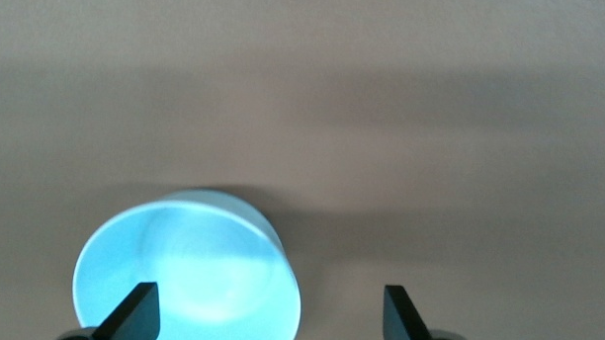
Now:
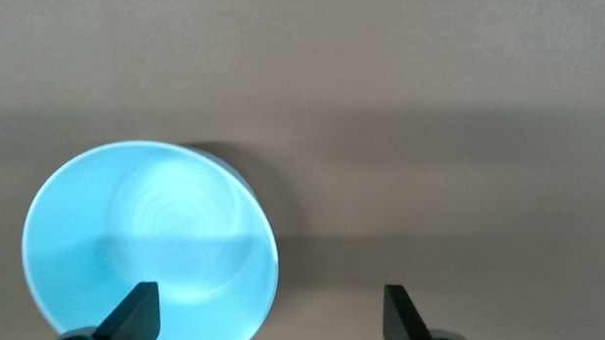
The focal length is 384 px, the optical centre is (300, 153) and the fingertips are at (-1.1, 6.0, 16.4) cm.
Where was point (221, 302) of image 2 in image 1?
[253, 321]
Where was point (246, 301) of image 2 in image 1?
[275, 323]
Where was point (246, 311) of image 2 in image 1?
[277, 328]
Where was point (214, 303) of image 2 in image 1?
[246, 322]
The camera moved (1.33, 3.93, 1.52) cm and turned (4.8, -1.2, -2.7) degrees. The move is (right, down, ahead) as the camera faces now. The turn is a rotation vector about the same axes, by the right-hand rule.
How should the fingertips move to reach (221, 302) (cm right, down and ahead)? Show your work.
Same point in image 1: (253, 321)
Lens distortion: small
Without the rotation = (253, 321) rotated by (-4.8, 1.2, 2.7) degrees = (250, 358)
Shift in y = 358 - 302 = 56 px
Pixels from centre = 358 - 153 = 205 px
Depth = (focal length · move down - pixels from centre · move ahead) / shift = (384 · 3.93 - 205 · 1.52) / 56 = (1509.12 - 311.6) / 56 = 1197.52 / 56 = 21.4 cm
Right of the camera = (x - centre x) · depth / focal length = (221 - 300) · 21.4 / 384 = -4.4 cm
Down from the camera = (y - centre y) · depth / focal length = (302 - 153) · 21.4 / 384 = 8.3 cm
Offset = (right, down, depth) - fingertips = (-4.4, 8.3, 21.4) - (-1.1, 6.0, 16.4) = (-3.3, 2.3, 5.0) cm
Would closing now pinch that exact spot? no
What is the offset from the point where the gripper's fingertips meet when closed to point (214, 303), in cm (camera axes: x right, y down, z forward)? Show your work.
Same point in image 1: (246, 322)
Lens distortion: small
Without the rotation = (246, 322) rotated by (-4.8, 1.2, 2.7) degrees = (243, 359)
Shift in y = 359 - 303 = 56 px
Pixels from centre = 359 - 153 = 206 px
Depth = (focal length · move down - pixels from centre · move ahead) / shift = (384 · 3.93 - 206 · 1.52) / 56 = (1509.12 - 313.12) / 56 = 1196 / 56 = 21.4 cm
Right of the camera = (x - centre x) · depth / focal length = (214 - 300) · 21.4 / 384 = -4.8 cm
Down from the camera = (y - centre y) · depth / focal length = (303 - 153) · 21.4 / 384 = 8.4 cm
Offset = (right, down, depth) - fingertips = (-4.8, 8.4, 21.4) - (-1.1, 6.0, 16.4) = (-3.7, 2.4, 5.0) cm
Would closing now pinch that exact spot? no
